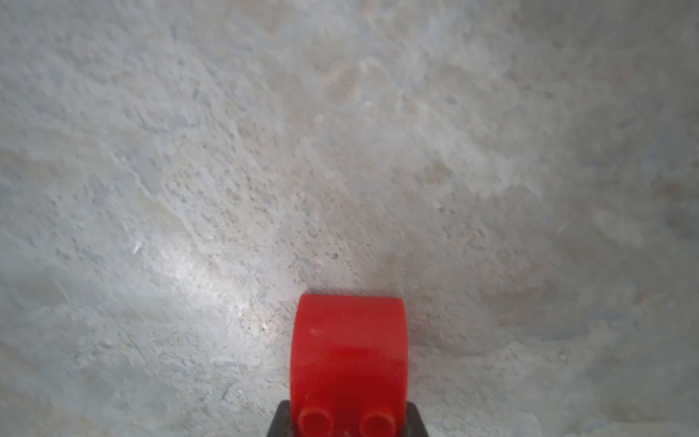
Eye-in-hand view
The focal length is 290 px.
Pixel (509, 25) — depth? In inches, please. Just the number.
=> 3.0
Compute the depth of pixel (428, 3) in camera coordinates. In inches, please. Just the number.
=> 3.0
Tell me the distance between the camera and the small red brick at (349, 370). In inches, please. Just the number.
=> 2.8
